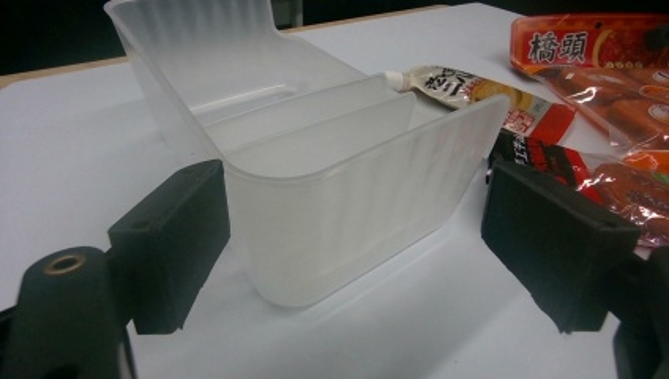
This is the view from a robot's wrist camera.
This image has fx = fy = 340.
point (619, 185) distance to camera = 21.4 centimeters.
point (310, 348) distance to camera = 15.3 centimeters.
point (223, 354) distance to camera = 15.0 centimeters.
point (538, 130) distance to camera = 28.6 centimeters.
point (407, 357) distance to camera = 15.2 centimeters.
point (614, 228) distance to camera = 6.8 centimeters.
